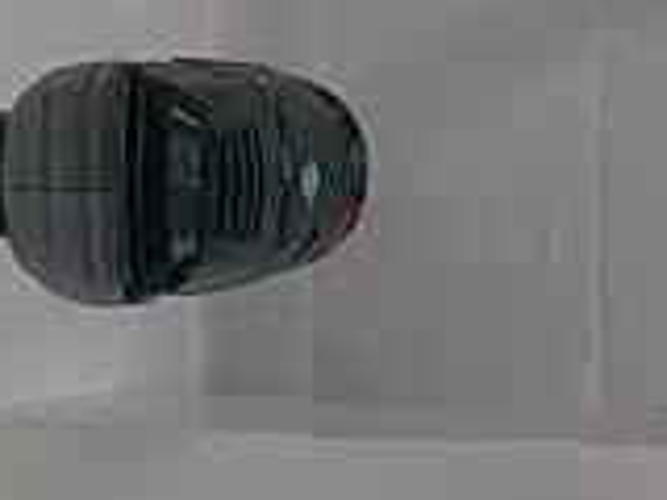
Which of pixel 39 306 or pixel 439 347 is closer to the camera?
pixel 39 306

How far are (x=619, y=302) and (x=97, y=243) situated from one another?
2.672ft

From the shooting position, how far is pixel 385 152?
3.025 feet

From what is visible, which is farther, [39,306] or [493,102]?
[493,102]

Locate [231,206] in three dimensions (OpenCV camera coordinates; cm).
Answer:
(-1.8, -0.8, 16.2)

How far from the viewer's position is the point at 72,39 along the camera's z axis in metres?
0.532

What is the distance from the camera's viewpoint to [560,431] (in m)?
0.358

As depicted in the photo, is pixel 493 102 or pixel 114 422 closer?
pixel 114 422

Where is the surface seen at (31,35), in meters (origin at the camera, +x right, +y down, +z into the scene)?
(-0.157, -0.111, 0.473)

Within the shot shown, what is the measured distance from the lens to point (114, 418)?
14.18 inches

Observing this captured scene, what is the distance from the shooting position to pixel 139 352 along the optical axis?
68.2cm

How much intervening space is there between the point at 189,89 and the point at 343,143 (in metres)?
0.063

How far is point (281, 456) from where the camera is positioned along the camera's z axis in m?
0.312

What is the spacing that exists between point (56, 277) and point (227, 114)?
1.64 inches

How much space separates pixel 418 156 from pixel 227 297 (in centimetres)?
24.1

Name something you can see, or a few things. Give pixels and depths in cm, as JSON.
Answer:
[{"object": "drill", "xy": [189, 181], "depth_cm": 15.1}]

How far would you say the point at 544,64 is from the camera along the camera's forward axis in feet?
3.049

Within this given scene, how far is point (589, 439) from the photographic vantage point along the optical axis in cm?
32.0
